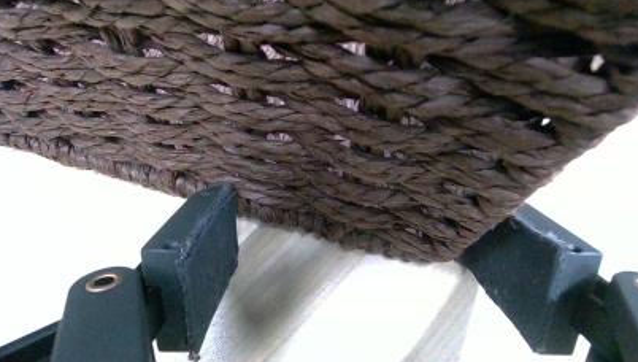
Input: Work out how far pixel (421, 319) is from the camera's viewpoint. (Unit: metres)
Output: 0.106 m.
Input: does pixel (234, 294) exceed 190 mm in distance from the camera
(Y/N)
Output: N.
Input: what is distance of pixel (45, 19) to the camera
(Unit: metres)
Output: 0.081 m.
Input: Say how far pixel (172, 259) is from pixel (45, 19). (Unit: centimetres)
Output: 6.8 cm.
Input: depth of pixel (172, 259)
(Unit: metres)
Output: 0.061 m.
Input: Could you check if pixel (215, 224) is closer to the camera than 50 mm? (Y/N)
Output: N.
